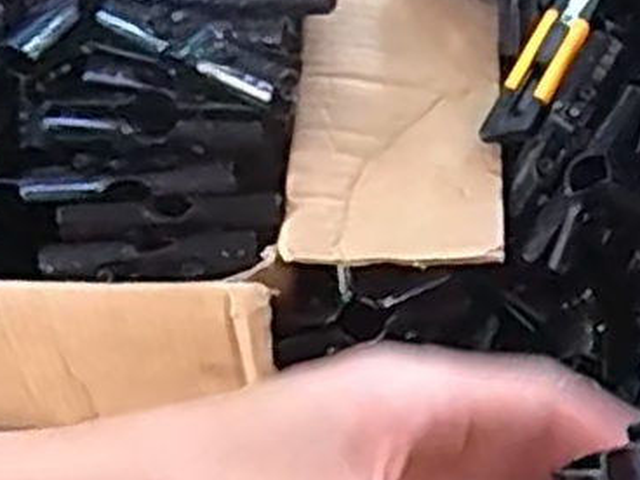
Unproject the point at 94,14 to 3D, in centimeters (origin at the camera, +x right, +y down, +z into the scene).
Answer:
(-13.4, -13.6, 71.4)

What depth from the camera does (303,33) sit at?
733 mm

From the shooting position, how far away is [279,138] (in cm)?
69.5

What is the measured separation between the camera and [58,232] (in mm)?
697

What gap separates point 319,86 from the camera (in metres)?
0.727

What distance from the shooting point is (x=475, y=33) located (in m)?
0.759

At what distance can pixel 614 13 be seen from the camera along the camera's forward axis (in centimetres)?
73.5

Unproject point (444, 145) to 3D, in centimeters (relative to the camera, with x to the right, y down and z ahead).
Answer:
(8.2, -6.1, 70.9)

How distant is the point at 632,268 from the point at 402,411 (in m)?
0.472

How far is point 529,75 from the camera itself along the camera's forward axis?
0.718m

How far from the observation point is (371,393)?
0.849ft

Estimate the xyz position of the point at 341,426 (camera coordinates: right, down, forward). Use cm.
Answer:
(0.6, 4.3, 25.1)

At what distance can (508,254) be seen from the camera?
2.253ft
